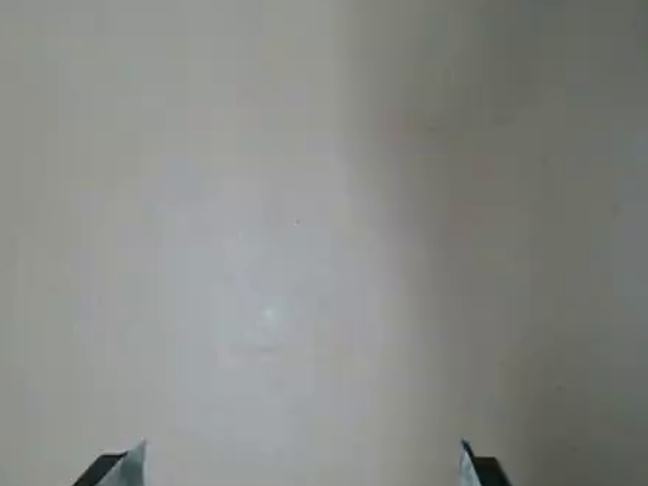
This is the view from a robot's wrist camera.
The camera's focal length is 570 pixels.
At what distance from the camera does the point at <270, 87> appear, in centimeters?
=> 43 cm
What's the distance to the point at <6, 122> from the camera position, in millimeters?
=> 449 mm
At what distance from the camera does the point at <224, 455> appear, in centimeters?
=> 49 cm
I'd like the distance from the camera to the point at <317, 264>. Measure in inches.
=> 18 in
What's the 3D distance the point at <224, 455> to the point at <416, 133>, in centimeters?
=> 31 cm
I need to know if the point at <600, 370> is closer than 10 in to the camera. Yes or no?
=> no
